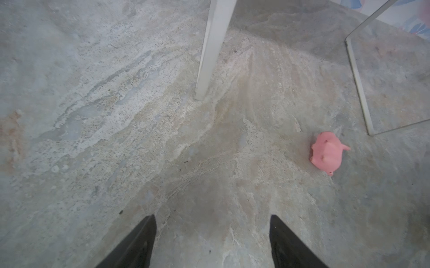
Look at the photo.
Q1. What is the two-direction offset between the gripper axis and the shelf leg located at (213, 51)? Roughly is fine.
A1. 0in to the right, 4in up

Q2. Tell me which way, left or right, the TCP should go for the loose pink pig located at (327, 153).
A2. right

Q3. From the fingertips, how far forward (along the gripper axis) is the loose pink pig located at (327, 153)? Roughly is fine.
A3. ~4in

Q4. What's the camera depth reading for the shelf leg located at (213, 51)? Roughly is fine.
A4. ~5in

